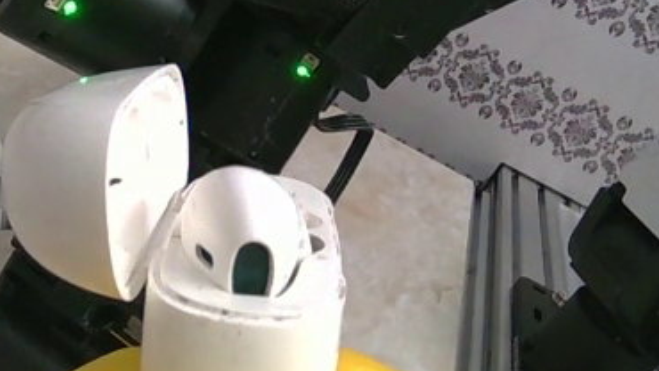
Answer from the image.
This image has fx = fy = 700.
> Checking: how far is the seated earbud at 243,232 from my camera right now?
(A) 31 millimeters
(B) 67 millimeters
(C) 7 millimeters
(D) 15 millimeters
B
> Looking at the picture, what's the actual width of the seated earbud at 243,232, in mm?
14 millimeters
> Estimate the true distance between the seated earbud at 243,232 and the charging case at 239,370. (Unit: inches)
0.5 inches
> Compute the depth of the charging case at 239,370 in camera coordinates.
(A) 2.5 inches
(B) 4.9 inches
A
